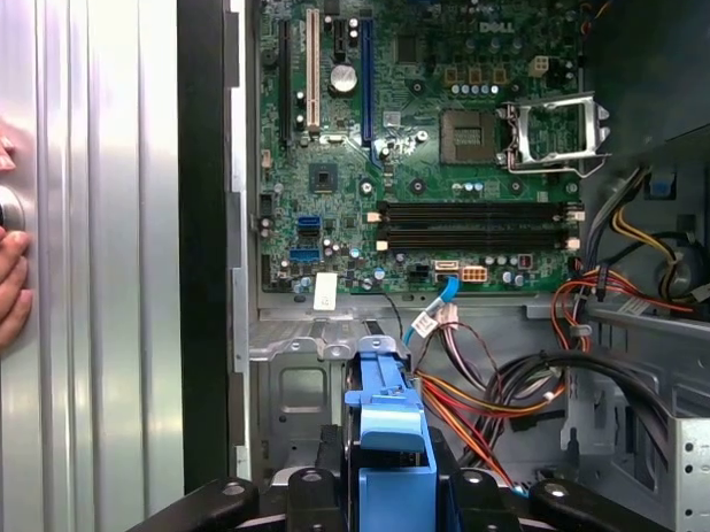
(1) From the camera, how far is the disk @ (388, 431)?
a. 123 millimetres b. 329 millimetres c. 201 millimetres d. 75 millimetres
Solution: a
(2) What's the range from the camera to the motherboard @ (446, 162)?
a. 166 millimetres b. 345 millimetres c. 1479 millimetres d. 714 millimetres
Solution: b
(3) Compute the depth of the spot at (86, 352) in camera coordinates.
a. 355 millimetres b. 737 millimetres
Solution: a
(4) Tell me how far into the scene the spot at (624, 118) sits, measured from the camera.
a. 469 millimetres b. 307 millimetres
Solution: b
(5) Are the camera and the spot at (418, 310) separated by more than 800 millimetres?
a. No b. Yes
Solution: a
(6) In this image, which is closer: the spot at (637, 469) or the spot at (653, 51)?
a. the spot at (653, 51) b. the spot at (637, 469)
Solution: a
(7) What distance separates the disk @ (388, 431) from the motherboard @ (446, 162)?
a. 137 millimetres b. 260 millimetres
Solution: b
